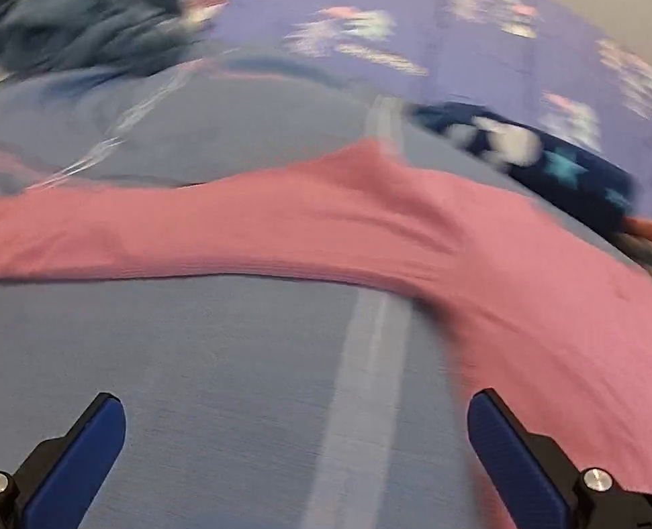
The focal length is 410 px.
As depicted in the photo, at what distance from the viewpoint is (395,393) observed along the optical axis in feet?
0.544

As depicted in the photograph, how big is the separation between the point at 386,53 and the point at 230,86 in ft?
1.450

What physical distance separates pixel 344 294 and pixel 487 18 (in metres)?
1.059

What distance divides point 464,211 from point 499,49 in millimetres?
830

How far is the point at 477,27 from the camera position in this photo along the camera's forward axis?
2.919ft

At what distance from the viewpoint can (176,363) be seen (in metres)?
0.162

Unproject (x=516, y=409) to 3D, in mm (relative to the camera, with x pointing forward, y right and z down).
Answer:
(171, 90, 67)

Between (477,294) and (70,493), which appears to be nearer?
(70,493)

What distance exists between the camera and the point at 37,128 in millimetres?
392

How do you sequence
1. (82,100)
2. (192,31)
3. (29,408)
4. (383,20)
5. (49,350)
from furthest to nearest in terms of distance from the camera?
(383,20), (192,31), (82,100), (49,350), (29,408)

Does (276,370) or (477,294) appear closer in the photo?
(276,370)

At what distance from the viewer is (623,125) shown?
88.4 cm

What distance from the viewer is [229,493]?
11.9 cm

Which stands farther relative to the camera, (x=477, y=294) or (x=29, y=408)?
(x=477, y=294)

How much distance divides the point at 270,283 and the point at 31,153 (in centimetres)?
34.7

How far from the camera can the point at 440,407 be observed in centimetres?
16.6

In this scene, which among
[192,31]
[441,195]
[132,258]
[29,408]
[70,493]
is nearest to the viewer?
[70,493]

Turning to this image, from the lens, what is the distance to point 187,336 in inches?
6.90

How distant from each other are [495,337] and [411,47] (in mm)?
822

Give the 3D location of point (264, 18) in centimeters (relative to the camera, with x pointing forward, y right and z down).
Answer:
(79.8, -12.8, -54.9)

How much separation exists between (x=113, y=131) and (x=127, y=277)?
0.298m

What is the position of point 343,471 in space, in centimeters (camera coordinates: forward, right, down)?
(13.4, 0.7, 7.3)

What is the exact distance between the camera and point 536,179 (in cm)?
51.0
